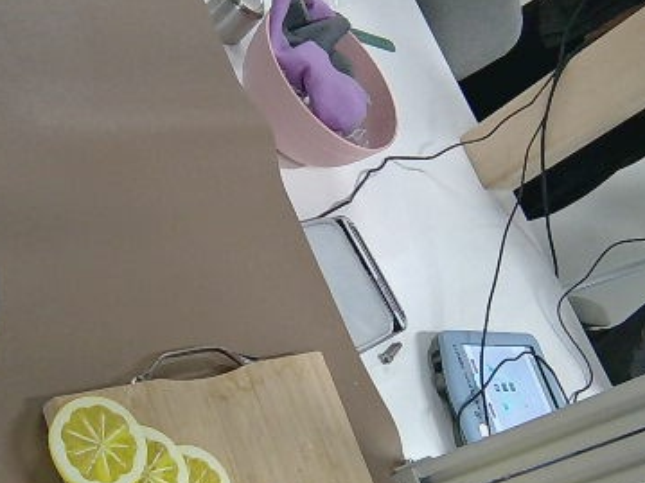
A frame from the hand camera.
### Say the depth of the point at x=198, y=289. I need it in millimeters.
605

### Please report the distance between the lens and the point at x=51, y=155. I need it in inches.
22.5

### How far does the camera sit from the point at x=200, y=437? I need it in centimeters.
51.6

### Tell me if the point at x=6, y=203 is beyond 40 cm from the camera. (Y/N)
Y

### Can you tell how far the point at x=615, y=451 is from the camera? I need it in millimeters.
538

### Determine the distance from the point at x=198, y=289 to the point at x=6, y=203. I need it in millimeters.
150

